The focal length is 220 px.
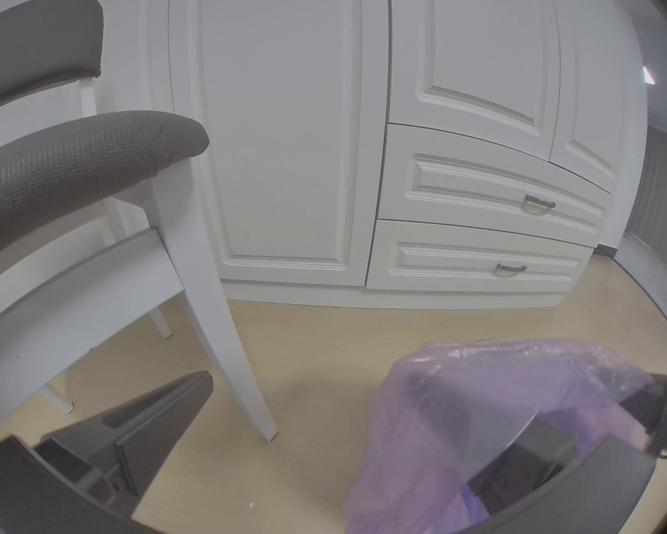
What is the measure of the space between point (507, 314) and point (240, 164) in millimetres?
840

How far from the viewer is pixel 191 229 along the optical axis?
10.1 cm

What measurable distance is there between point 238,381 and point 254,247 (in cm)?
34.7

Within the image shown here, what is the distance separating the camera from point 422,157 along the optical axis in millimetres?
366

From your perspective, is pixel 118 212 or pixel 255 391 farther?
pixel 118 212

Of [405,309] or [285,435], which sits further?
[405,309]

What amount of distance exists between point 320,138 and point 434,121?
209 mm

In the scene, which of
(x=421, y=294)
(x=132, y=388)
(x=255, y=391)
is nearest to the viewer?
(x=255, y=391)

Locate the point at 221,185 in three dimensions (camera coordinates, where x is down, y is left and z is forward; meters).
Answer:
(-0.169, 0.226, 0.390)

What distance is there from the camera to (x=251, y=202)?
414mm

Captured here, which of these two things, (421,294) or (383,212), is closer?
(383,212)

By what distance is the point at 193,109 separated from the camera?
0.980ft

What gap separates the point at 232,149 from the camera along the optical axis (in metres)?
0.351

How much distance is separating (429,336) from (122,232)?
0.714 meters

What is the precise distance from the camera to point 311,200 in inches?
16.34

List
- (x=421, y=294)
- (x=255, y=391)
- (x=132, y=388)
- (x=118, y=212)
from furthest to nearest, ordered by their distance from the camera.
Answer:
(x=421, y=294), (x=132, y=388), (x=118, y=212), (x=255, y=391)

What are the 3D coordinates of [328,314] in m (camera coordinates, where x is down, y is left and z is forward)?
(0.125, 0.013, 0.569)

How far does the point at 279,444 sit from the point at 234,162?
52.1 centimetres

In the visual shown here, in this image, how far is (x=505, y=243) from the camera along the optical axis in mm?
462

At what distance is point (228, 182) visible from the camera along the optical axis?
1.275 feet

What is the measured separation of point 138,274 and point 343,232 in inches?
15.74

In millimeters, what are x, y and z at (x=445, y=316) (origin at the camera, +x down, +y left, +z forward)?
(138, -320, 578)

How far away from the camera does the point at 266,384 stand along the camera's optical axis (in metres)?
0.388
